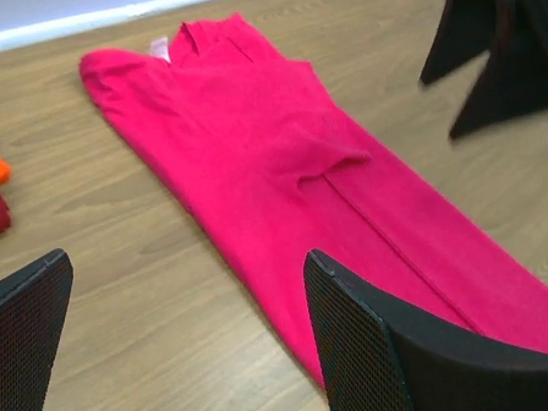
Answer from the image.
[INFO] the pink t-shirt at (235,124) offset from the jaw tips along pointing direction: 0.318 meters
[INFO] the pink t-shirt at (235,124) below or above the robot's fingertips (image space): above
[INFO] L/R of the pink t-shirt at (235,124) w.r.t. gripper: right
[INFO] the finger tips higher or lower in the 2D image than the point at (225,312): higher
